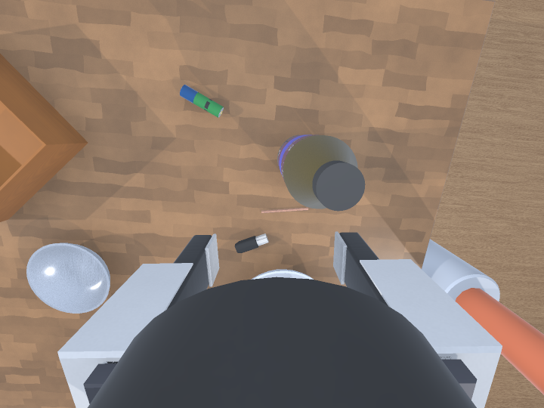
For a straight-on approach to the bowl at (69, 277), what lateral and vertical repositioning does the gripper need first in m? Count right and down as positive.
(-0.295, 0.142)

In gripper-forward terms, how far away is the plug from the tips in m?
0.191

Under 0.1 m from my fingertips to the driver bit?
no

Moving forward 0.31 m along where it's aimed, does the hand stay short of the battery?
no

